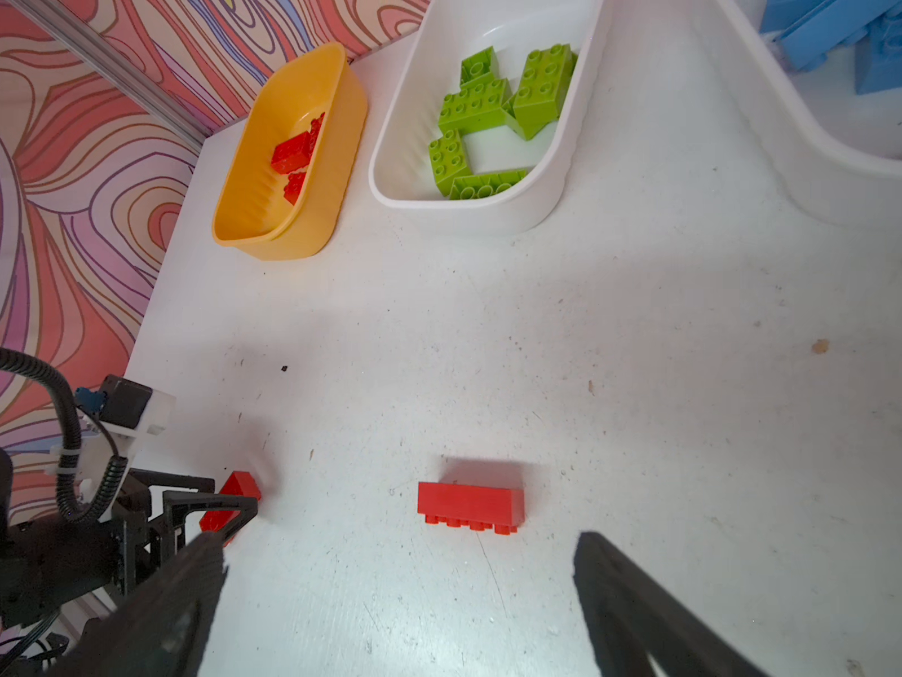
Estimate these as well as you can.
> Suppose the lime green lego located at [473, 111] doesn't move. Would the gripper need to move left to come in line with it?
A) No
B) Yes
A
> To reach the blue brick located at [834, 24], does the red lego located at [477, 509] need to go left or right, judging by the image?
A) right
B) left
A
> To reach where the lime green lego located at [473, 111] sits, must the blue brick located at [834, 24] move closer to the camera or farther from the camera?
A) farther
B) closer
A
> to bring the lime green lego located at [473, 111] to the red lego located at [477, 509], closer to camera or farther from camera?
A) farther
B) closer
B
